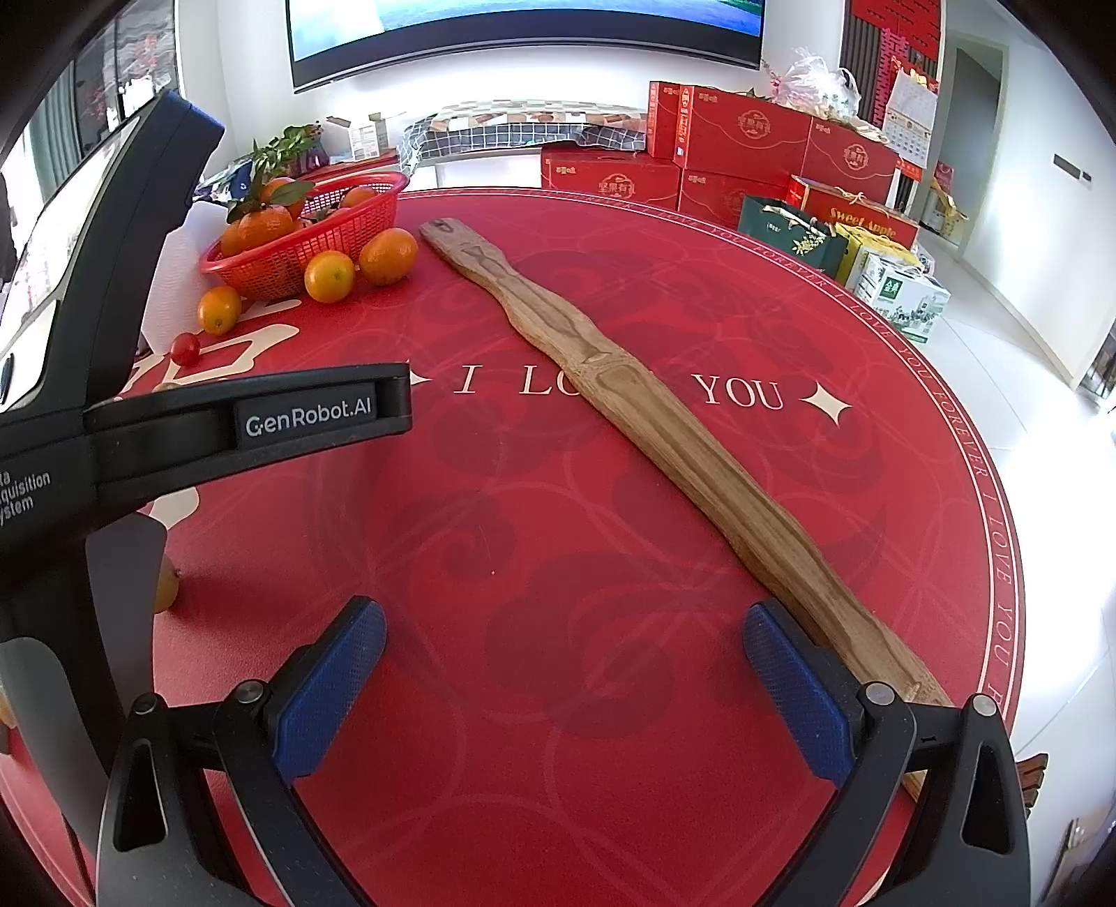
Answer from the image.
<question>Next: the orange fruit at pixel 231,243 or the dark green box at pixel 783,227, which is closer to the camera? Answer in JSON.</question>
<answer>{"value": "orange fruit"}</answer>
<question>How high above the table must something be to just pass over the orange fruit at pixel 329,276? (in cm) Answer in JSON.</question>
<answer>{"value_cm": 2.9}</answer>
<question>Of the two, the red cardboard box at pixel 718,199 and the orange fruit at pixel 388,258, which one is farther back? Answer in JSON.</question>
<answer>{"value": "red cardboard box"}</answer>
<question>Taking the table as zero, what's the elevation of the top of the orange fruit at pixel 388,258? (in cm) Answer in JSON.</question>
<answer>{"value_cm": 3.2}</answer>
